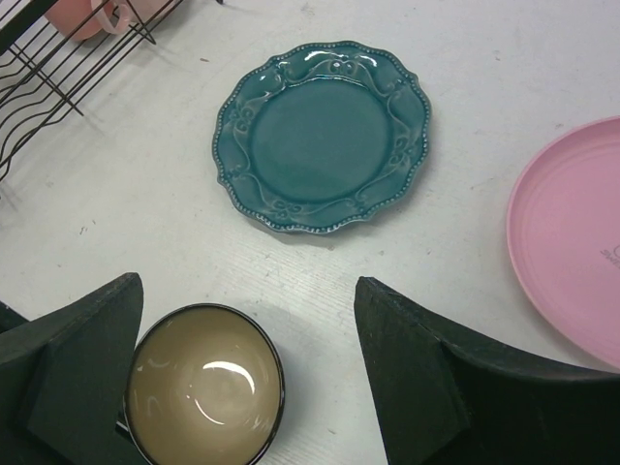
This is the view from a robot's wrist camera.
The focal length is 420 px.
From which side should air be blown at the pink plate at (588, 217) to move it away from the photo's middle, right or left? Left.
Would someone who claims the pink plate at (588, 217) lies left of the image centre be mistaken? Yes.
